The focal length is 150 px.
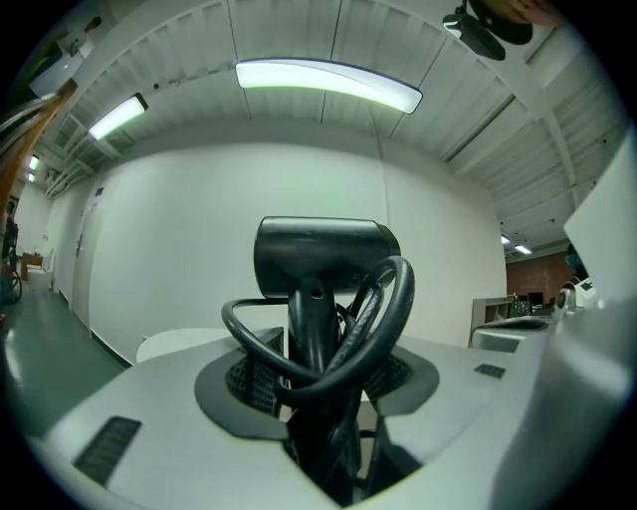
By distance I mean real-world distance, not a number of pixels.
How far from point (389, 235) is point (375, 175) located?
1.324 meters

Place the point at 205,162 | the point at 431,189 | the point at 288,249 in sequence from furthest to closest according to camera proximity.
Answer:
the point at 431,189 → the point at 205,162 → the point at 288,249

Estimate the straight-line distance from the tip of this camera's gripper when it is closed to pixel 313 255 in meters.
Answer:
0.055

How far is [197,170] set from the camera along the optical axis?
3.367 ft

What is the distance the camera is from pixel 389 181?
1187 millimetres

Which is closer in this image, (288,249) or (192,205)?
(288,249)

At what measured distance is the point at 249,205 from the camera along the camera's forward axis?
3.296 ft

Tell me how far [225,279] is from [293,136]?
1.354 meters

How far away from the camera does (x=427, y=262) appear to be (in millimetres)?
1074

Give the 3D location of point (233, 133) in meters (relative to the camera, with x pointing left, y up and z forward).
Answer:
(0.854, 1.209, 1.141)

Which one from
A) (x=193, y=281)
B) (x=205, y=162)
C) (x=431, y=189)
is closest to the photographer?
(x=193, y=281)

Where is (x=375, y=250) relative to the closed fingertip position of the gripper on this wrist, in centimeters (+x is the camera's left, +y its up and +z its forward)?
(-4.0, 5.7, 1.2)

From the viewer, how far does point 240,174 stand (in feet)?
3.449

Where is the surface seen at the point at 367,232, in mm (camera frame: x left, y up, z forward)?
(-41, 19, 124)

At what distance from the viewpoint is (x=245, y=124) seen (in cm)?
118.2

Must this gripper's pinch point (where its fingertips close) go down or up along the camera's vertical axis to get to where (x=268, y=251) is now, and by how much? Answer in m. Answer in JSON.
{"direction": "up", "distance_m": 0.056}

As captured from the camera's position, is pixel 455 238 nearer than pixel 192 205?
No

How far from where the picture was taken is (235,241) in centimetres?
94.3

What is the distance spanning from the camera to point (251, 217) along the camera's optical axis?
988 millimetres

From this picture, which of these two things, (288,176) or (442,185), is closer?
(288,176)

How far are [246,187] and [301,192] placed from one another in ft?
1.404

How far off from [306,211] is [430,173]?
4.758 feet

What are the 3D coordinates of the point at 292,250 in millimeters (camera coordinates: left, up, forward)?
(20, 3, 112)

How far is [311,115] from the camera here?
3.994 ft

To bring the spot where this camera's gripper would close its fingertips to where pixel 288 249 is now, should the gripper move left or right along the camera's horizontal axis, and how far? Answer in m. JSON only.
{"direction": "left", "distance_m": 0.031}

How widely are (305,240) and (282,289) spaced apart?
4.3cm

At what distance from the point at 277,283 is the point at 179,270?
4.041 feet
